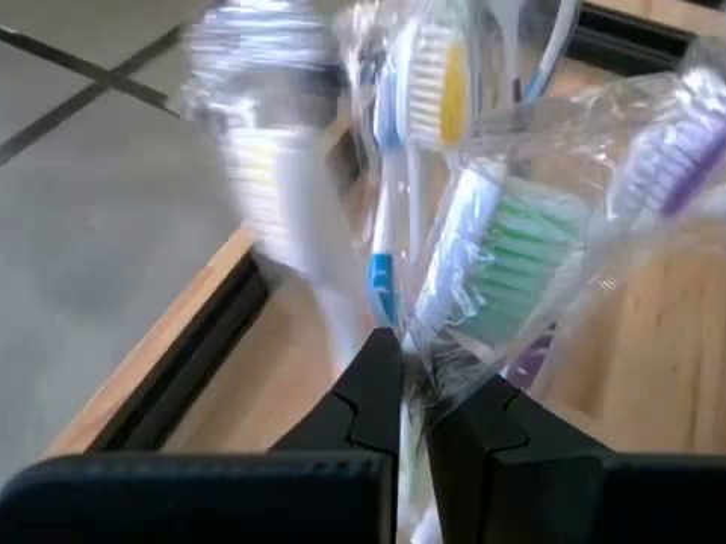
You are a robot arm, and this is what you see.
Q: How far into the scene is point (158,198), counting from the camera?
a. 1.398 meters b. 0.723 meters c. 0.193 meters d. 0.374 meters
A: a.
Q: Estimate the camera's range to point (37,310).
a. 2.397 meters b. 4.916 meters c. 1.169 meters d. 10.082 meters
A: c.
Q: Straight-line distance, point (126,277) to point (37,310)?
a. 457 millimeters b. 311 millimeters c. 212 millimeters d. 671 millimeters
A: c.
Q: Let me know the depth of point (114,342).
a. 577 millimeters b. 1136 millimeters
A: b.
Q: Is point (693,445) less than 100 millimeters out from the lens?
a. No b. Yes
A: a.
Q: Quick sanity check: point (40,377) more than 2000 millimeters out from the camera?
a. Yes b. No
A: b.
